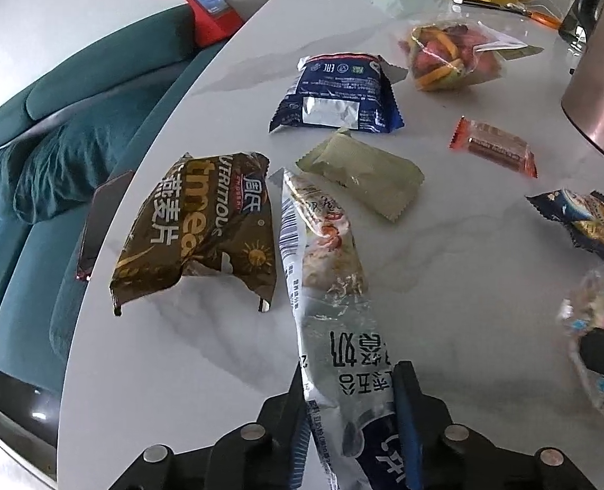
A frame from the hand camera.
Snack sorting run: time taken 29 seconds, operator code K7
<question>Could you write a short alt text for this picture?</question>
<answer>A black gripper reaches for a long snack packet on a pale table scattered with other wrapped snacks.</answer>
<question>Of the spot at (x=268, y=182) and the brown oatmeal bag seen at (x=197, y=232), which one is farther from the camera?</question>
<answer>the spot at (x=268, y=182)</answer>
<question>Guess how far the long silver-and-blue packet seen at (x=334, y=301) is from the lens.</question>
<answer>0.106 metres</answer>
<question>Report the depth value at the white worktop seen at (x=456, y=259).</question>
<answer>0.145 metres</answer>
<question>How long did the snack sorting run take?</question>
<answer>29 seconds</answer>
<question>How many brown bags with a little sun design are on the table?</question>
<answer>There is one brown bag with a sun design.</answer>
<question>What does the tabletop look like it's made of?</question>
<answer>Marble or a marble-look material</answer>
